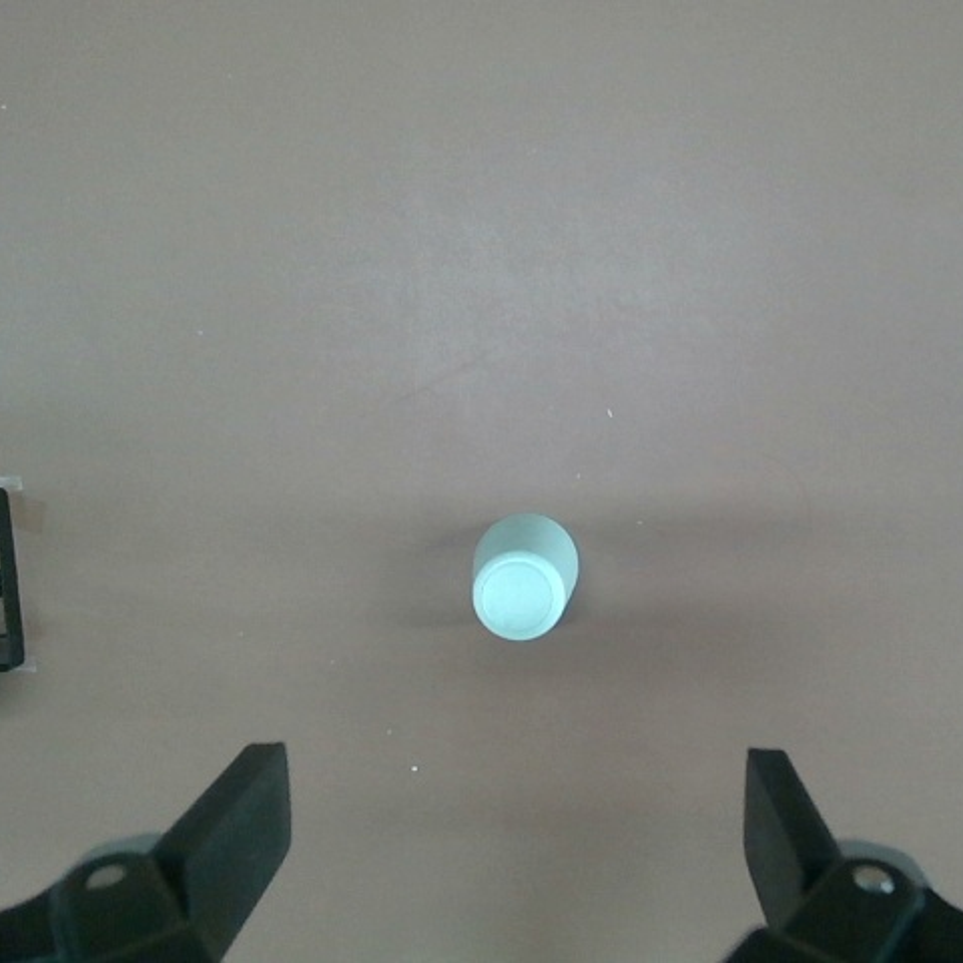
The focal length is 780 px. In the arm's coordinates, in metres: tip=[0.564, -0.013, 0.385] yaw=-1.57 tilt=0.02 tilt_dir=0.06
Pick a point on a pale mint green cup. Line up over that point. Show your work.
Pale mint green cup: at (524, 556)
Going straight down, the gripper lands at: (557, 516)
Gap right in the picture ≈ -0.018 m
Gap up in the picture ≈ -0.012 m
Picture right, in the arm's axes = (cos(yaw), sin(yaw)) = (cos(-1.57), sin(-1.57)) = (0.001, -1.000)
Picture up, in the arm's axes = (-sin(yaw), cos(yaw)) = (1.000, 0.001)
Move = gap right * picture right + gap up * picture up = -0.018 * (0.001, -1.000) + (-0.012) * (1.000, 0.001) = (-0.012, 0.018) m
Target = tip + move = (0.564, -0.013) + (-0.012, 0.018) = (0.552, 0.005) m
Distance to move = sqrt((-0.012)^2 + 0.018^2) = 0.022 m
Lined up before the move (within 0.02 m)? 0.022 >= 0.02, so no
